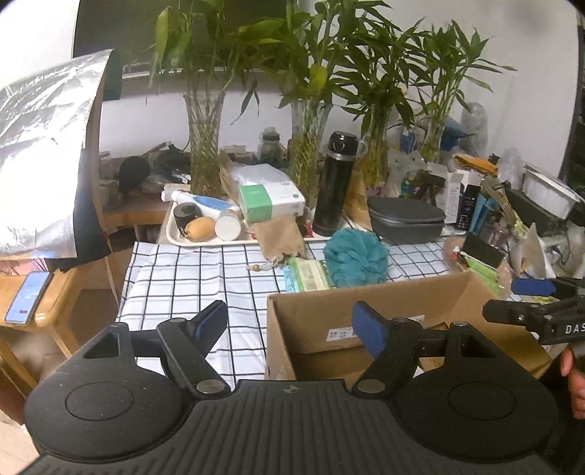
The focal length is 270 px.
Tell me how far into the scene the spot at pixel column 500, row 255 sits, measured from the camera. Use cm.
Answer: 56.2 cm.
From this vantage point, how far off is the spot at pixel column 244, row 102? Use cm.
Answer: 61.2 cm.
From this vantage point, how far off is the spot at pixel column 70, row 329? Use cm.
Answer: 42.3 cm.
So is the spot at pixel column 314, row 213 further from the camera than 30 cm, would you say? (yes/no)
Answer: Yes.
